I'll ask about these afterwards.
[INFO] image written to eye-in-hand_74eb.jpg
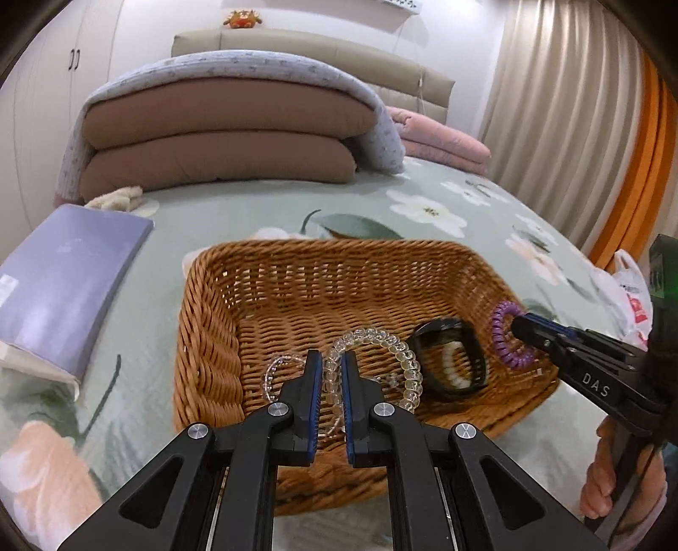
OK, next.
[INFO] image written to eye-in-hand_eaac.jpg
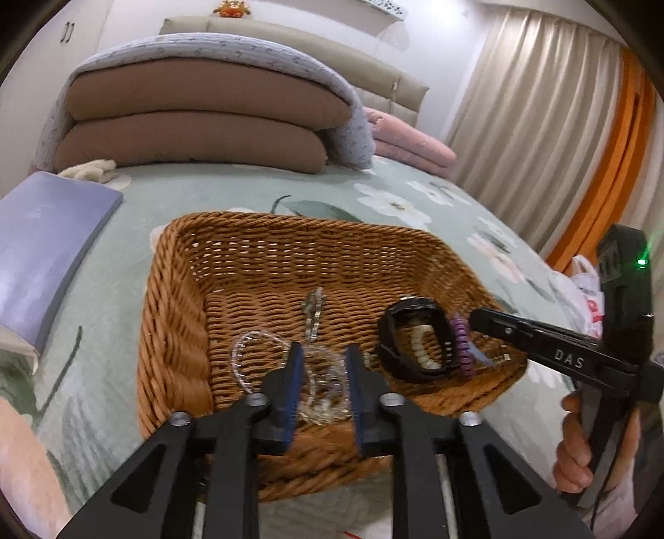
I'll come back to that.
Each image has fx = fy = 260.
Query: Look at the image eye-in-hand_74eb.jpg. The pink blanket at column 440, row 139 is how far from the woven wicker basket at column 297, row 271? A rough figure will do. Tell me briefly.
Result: It's about 124 centimetres.
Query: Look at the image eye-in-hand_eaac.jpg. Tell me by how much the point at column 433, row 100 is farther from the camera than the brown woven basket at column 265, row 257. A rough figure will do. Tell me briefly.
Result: The gap is 147 centimetres.
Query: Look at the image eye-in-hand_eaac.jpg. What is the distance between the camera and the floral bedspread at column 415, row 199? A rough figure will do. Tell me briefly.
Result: That's 67 centimetres.
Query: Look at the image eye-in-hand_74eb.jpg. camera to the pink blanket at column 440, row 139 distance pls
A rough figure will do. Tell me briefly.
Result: 106 centimetres from the camera.
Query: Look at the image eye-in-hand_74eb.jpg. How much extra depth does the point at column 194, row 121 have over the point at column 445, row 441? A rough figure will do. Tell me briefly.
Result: That's about 30 centimetres.
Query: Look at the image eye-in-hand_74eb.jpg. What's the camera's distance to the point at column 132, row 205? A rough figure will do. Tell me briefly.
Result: Its depth is about 33 centimetres.
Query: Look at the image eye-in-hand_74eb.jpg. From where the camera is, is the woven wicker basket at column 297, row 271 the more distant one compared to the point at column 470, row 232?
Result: no
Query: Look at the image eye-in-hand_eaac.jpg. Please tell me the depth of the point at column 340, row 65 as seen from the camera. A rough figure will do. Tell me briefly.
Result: Depth: 118 centimetres.
